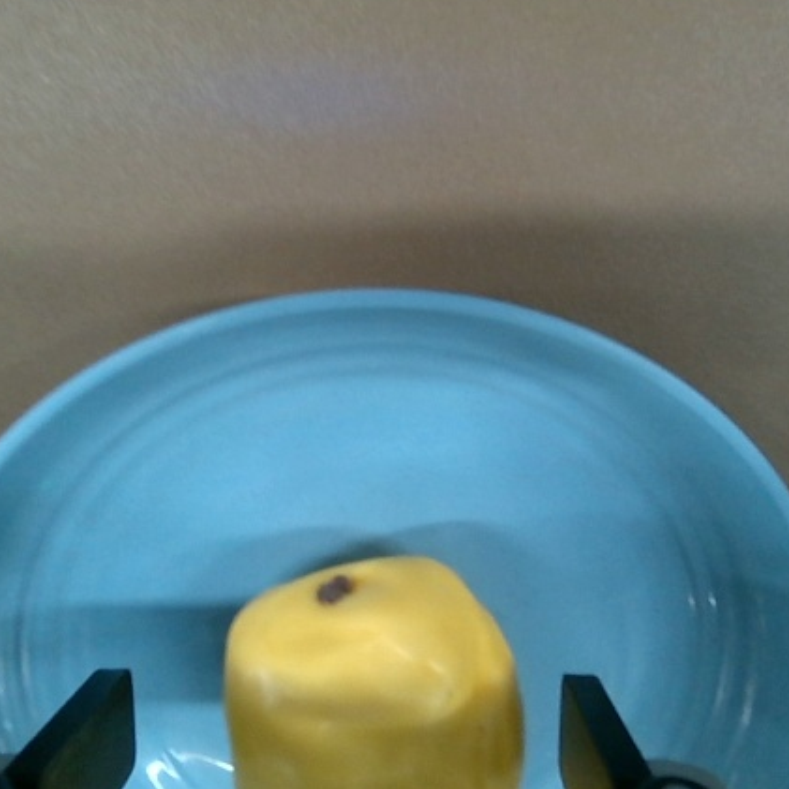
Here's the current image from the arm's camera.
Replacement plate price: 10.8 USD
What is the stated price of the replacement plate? 10.8 USD
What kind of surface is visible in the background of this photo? The background is a plain brownish-tan surface.
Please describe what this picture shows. A glossy yellow object with a small dark spot rests on a blue plate between two dark gripper fingers, with a brownish-tan surface behind.
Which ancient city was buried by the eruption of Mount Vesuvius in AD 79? The Roman city of Pompeii was buried by that eruption.
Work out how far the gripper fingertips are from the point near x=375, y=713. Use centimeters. 2.9 cm
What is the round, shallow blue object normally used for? Serving or holding food.
